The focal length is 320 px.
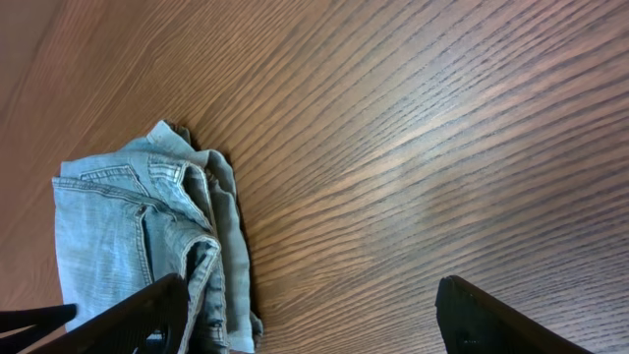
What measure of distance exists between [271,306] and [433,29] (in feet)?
0.85

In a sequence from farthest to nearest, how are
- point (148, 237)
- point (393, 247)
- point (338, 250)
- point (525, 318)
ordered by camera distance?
point (148, 237) → point (338, 250) → point (393, 247) → point (525, 318)

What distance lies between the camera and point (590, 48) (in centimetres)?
17.0

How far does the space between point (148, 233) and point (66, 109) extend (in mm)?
259

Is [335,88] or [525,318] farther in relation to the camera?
[335,88]

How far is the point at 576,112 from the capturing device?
17.5 cm

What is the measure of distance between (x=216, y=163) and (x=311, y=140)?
97mm

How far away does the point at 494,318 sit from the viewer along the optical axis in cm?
6.7

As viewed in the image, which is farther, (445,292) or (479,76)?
(479,76)

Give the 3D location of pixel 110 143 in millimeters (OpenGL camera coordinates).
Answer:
(-245, 40, -385)

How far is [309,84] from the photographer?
0.823 feet

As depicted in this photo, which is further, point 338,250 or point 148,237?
point 148,237

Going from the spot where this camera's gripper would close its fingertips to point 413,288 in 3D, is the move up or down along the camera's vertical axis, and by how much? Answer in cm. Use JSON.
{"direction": "down", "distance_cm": 4.7}

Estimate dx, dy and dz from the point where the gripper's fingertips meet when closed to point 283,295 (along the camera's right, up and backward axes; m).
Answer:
(-0.025, -0.073, -0.190)

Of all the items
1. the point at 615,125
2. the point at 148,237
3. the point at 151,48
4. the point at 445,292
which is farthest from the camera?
the point at 151,48

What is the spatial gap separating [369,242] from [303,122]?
0.11m

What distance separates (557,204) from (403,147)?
0.10 m

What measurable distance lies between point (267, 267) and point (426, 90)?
199 millimetres

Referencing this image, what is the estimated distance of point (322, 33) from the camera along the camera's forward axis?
24.1 cm

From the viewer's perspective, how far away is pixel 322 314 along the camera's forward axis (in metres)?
0.27

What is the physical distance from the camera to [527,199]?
191 millimetres

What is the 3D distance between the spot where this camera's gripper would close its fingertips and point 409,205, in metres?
0.15

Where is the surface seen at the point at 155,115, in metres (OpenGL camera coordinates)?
(-0.167, 0.064, -0.341)

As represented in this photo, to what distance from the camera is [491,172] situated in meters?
0.20

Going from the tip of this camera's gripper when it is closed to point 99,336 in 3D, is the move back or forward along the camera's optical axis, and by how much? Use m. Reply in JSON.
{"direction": "back", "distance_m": 0.036}

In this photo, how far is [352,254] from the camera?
24.9 cm

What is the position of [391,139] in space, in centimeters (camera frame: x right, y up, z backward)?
(5.6, 2.6, -22.5)
